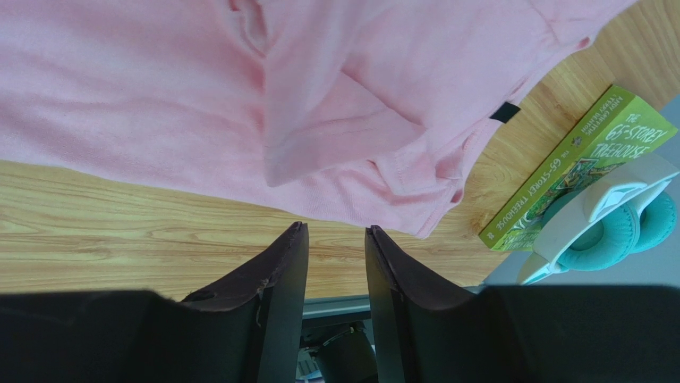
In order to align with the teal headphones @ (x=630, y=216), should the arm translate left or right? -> right
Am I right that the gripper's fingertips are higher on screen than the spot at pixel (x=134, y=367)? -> yes
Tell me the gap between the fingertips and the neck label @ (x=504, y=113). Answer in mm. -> about 178 mm
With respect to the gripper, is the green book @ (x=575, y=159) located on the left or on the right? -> right
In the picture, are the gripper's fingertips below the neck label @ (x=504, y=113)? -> yes
